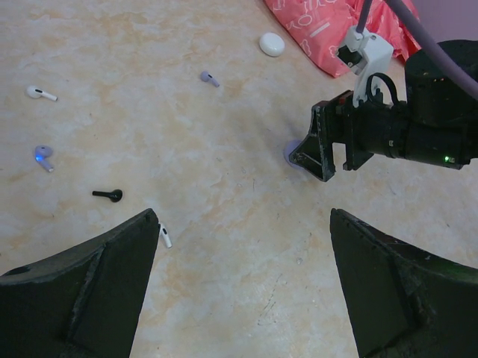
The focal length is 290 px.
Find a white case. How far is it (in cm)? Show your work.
Position in the image: (272, 44)
Endpoints: (262, 35), (281, 53)
Apparent size = sqrt((281 - 262)^2 + (53 - 35)^2) = 26 px
Actual size ≈ 4.8 cm
Distance = focal length * actual size / apparent size = 290 * 4.8 / 26 = 53.5 cm
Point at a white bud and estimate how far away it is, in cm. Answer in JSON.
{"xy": [41, 92], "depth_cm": 35.9}
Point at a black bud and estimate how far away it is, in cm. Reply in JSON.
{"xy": [108, 195], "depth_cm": 33.4}
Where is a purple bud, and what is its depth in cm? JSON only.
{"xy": [43, 156], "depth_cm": 33.3}
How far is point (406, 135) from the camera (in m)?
0.300
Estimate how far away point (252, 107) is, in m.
0.476
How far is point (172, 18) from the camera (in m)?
0.503
